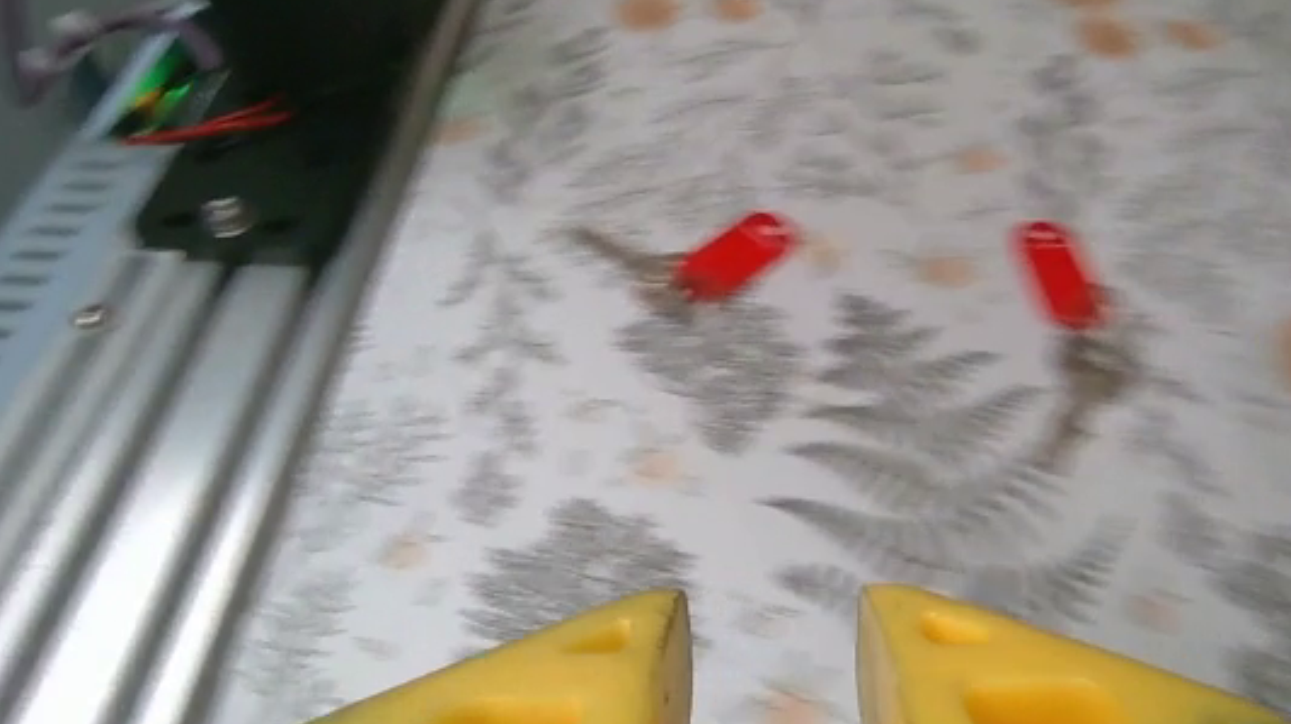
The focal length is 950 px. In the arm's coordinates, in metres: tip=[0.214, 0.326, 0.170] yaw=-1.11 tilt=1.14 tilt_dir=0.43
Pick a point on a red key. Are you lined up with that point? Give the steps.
Red key: at (759, 240)
Spot straight below the gripper: below the picture
Offset right in the picture: about 0.008 m
Offset up in the picture: about 0.190 m
Picture right, in the arm's axes = (cos(yaw), sin(yaw)) = (cos(-1.11), sin(-1.11)) = (0.445, -0.896)
Picture up, in the arm's axes = (-sin(yaw), cos(yaw)) = (0.896, 0.445)
Move = offset right * picture right + offset up * picture up = 0.008 * (0.445, -0.896) + 0.190 * (0.896, 0.445) = (0.174, 0.077) m
New position = tip + move = (0.214, 0.326) + (0.174, 0.077) = (0.388, 0.403) m
Length of the move = sqrt(0.174^2 + 0.077^2) = 0.190 m
Lined up (within 0.02 m)? 0.190 >= 0.02, so no
